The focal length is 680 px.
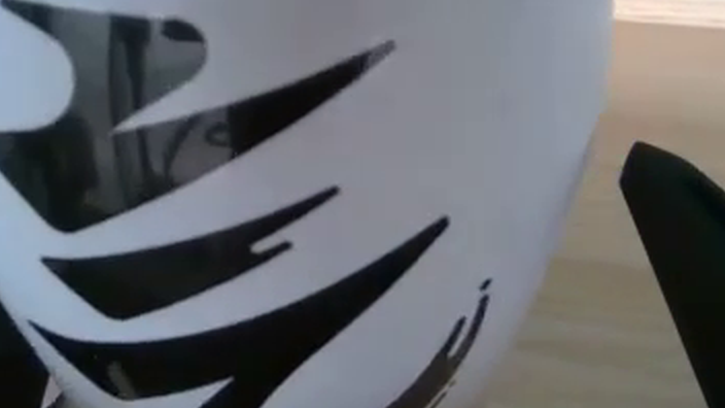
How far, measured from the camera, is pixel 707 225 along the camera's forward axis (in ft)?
0.332

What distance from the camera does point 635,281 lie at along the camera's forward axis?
24.1cm

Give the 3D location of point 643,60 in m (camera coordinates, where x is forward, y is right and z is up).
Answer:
(0.356, 0.144, 0.074)

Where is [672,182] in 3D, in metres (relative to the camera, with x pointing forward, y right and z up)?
(0.110, 0.049, 0.003)

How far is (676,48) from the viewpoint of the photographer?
364mm

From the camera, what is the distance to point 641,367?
0.215 m

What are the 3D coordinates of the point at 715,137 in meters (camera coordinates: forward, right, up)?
(0.305, 0.154, 0.029)

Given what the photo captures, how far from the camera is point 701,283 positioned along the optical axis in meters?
0.101

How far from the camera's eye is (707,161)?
0.958ft

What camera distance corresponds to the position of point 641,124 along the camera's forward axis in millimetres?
313

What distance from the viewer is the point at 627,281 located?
9.49 inches

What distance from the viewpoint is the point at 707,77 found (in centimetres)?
34.2
